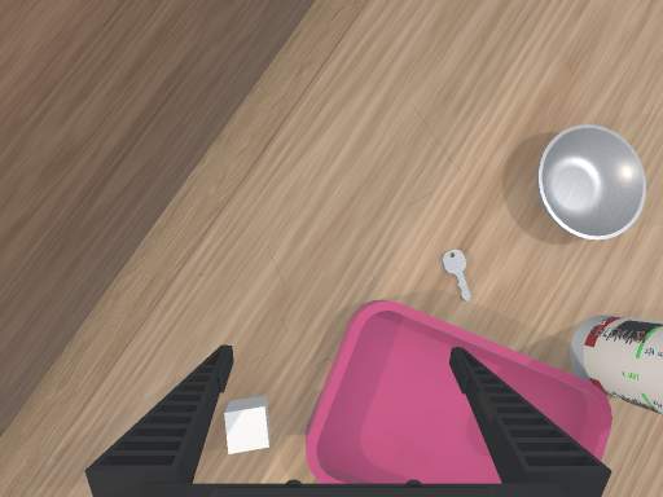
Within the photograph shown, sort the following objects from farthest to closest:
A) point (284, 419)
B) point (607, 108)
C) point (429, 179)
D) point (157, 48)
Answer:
point (157, 48) > point (607, 108) > point (429, 179) > point (284, 419)

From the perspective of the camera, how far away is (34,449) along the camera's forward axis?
0.876m

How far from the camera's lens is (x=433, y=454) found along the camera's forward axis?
0.306m

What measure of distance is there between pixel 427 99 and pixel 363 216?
4.58 inches

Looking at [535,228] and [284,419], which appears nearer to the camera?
[284,419]

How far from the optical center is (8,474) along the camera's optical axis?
86.6 cm

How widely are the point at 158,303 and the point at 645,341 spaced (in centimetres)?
34.4

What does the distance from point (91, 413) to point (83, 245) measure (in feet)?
1.694

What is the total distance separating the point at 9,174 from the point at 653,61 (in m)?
0.682

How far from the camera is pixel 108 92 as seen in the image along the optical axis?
0.528 meters

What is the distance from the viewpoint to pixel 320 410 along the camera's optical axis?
0.282m

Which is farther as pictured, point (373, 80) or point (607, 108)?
point (607, 108)

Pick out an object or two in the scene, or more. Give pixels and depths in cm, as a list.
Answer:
- bowl (591, 181): 34.1 cm
- key (456, 269): 32.1 cm
- tray (424, 405): 30.9 cm
- cube (247, 425): 26.9 cm

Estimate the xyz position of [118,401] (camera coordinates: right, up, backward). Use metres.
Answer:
(-0.154, -0.111, -0.286)

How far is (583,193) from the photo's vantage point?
1.113 feet

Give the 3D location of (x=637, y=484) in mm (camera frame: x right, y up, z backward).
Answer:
(254, -196, -327)

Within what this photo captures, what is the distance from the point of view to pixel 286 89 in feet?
3.321

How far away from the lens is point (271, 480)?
0.963 feet
